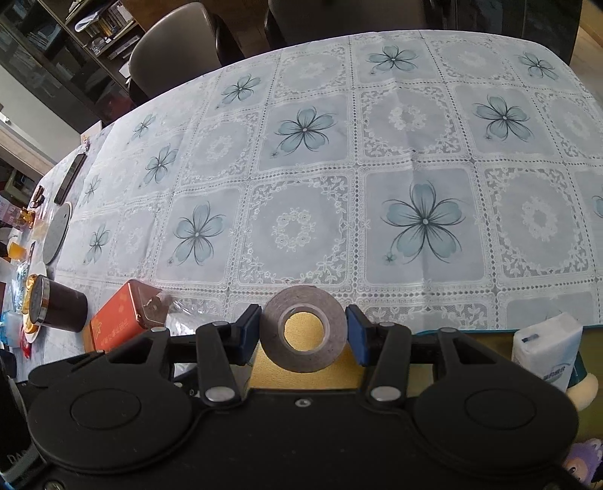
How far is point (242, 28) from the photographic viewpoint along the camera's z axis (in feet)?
3.75

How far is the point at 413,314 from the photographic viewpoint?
0.22m

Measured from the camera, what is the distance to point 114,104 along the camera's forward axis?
1.78 metres

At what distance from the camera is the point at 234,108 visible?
0.40 metres

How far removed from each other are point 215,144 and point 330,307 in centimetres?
33.4

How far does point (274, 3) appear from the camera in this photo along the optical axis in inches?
26.34

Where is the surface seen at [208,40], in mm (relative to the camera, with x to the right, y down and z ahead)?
(-341, -738, 774)

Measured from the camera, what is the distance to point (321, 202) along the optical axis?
28.5 centimetres

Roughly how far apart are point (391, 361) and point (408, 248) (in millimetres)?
183

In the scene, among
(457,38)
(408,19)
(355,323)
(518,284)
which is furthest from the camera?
(408,19)

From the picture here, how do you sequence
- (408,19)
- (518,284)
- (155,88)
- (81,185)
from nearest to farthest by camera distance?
(518,284) → (81,185) → (408,19) → (155,88)

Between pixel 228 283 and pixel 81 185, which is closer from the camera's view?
pixel 228 283

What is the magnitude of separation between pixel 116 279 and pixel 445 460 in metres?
0.45

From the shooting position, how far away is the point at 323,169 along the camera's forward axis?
29.8 cm

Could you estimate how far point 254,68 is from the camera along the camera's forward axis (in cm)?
43.6

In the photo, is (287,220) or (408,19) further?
(408,19)

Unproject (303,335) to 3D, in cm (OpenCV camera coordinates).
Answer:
(0.0, 6.3, 19.4)

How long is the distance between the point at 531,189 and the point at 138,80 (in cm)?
137.9

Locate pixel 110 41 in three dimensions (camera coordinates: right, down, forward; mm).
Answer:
(-1256, -1326, 1124)

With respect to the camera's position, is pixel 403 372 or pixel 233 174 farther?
pixel 233 174

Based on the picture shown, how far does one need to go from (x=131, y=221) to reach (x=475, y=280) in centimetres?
46.1

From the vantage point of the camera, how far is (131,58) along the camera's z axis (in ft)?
2.78

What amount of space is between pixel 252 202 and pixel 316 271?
0.375ft
